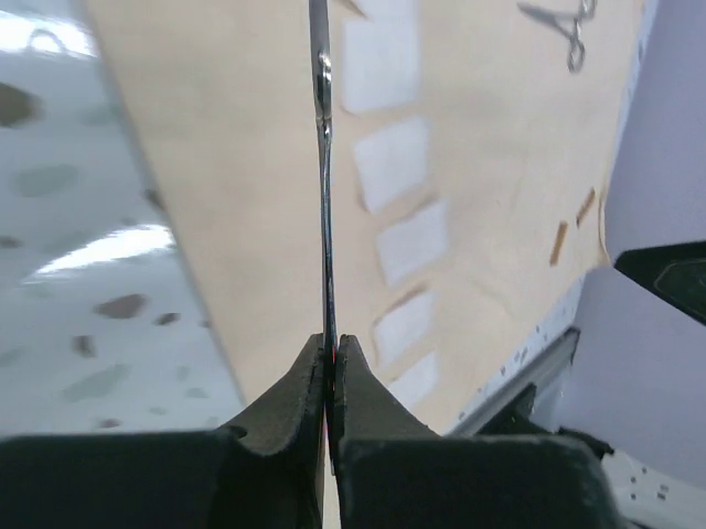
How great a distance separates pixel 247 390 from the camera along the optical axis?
25.6cm

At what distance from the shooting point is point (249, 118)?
7.98 inches

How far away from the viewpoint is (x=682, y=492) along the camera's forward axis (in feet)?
1.511

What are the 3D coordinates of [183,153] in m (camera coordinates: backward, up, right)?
(-0.186, 0.050, -0.077)

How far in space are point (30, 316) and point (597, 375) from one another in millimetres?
887

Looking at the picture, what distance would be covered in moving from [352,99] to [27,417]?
0.217 m

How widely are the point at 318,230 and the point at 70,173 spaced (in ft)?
0.422

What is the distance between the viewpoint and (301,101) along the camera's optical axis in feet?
0.722

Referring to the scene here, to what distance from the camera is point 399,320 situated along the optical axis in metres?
0.348

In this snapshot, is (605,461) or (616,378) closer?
(605,461)

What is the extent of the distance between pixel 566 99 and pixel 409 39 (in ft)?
0.903

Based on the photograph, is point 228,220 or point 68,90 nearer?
point 68,90

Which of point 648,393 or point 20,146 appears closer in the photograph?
point 20,146

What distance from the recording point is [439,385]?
0.443m

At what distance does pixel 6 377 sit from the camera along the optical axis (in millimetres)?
165

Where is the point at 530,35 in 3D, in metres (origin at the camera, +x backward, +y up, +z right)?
(-0.362, 0.198, 0.144)

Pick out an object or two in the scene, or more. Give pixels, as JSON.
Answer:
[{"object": "thin steel instrument", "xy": [322, 165]}]

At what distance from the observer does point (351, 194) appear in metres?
0.266
